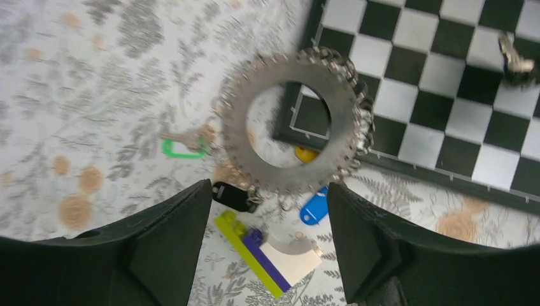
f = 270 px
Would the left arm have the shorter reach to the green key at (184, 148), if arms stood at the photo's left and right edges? yes
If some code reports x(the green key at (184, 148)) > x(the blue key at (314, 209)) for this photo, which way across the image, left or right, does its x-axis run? left
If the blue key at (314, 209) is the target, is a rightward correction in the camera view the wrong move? no
